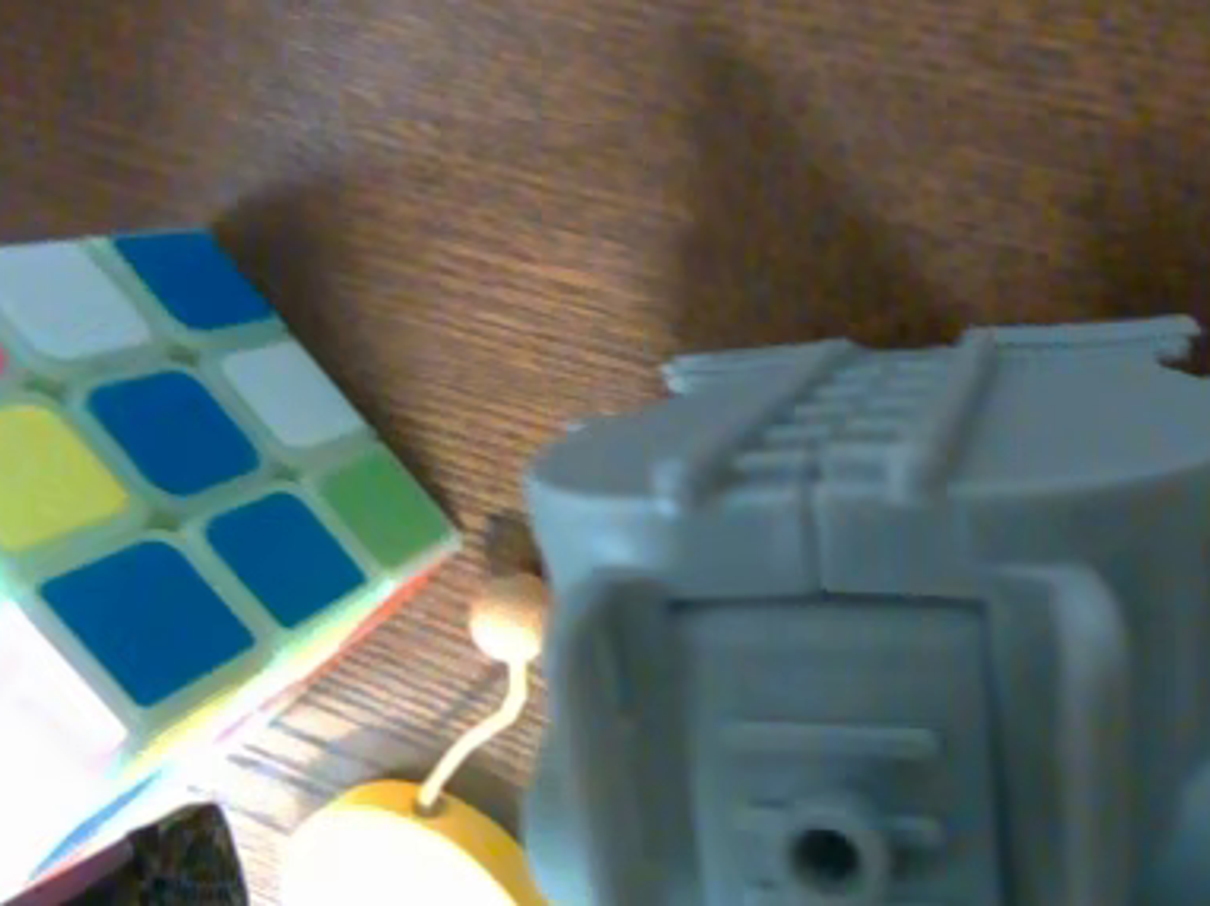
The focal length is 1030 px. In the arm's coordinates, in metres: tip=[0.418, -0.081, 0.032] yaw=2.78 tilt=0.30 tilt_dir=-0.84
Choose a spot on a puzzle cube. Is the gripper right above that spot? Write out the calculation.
Puzzle cube: at (80, 514)
Spot straight below the gripper: (822, 664)
Gap right in the picture ≈ -0.067 m
Gap up in the picture ≈ 0.028 m
Picture right, in the arm's axes = (cos(yaw), sin(yaw)) = (cos(2.78), sin(2.78)) = (-0.935, 0.354)
Picture up, in the arm's axes = (-sin(yaw), cos(yaw)) = (-0.354, -0.935)
Move = gap right · picture right + gap up · picture up = -0.067 · (-0.935, 0.354) + 0.028 · (-0.354, -0.935) = (0.053, -0.050) m
Goal = tip + move = (0.418, -0.081) + (0.053, -0.050) = (0.471, -0.131) m
Length of the move = √(0.053² + (-0.050)²) = 0.073 m
Lined up (within 0.02 m)? 0.073 ≥ 0.02, so no
